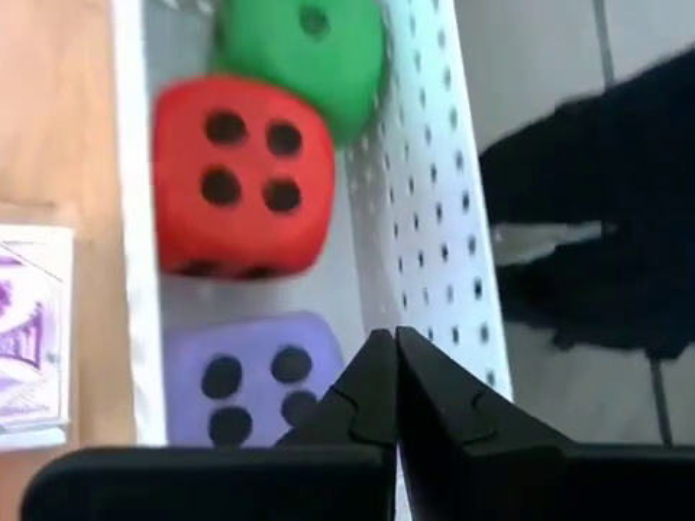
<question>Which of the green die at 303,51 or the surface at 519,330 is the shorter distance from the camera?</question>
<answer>Pretty sure it's the green die at 303,51.</answer>
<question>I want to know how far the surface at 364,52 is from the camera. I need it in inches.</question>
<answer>About 9.5 in.</answer>
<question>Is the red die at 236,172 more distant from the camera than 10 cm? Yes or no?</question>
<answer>yes</answer>
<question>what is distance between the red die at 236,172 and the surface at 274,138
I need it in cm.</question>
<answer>They're about 2.5 cm apart.</answer>
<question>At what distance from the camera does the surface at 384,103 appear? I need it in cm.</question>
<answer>The depth is 26.9 cm.</answer>
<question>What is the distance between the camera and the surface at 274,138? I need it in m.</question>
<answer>Somewhere near 0.206 m.</answer>
